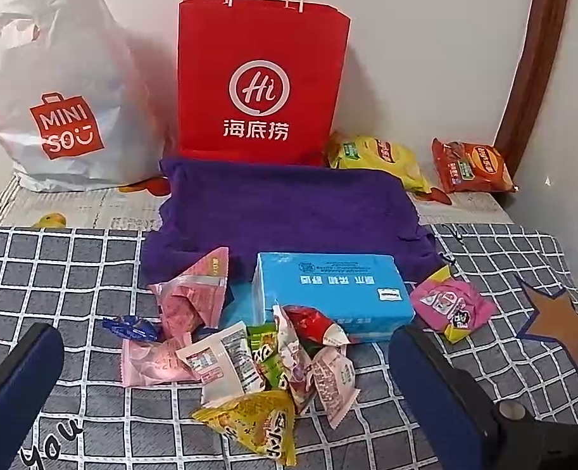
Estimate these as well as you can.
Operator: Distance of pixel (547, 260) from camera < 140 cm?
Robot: yep
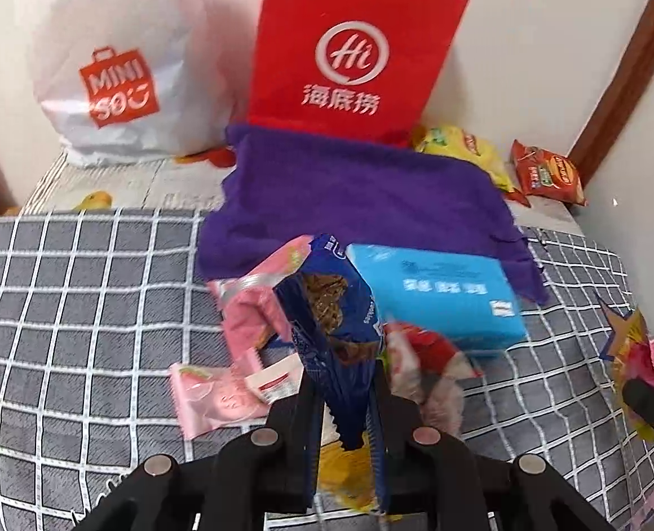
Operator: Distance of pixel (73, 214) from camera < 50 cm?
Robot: yep
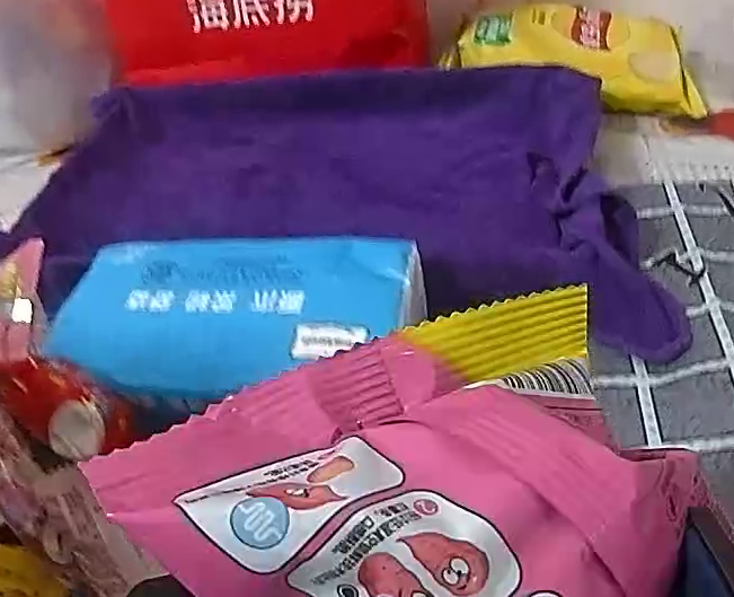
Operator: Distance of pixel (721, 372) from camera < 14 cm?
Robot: nope
